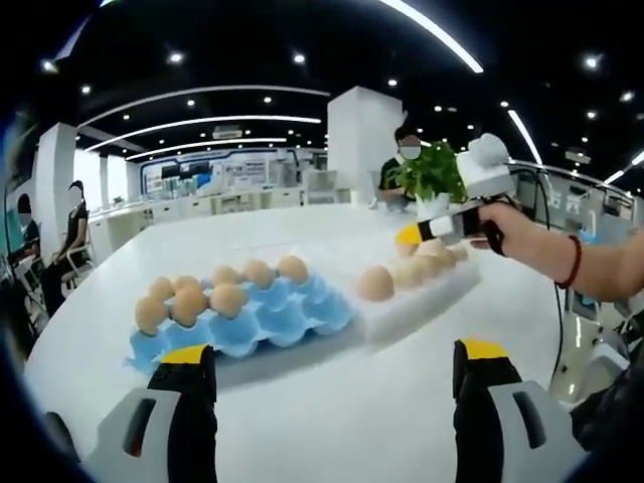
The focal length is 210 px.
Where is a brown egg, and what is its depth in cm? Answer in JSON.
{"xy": [374, 287], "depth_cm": 23.1}
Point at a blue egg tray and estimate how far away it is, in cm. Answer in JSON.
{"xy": [278, 314], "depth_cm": 20.8}
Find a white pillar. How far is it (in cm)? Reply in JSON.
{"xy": [365, 116], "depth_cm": 314.7}
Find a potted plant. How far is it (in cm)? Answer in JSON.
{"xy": [430, 178], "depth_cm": 71.7}
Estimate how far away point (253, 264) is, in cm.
26.3
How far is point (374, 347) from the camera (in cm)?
19.9
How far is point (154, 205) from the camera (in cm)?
198.4
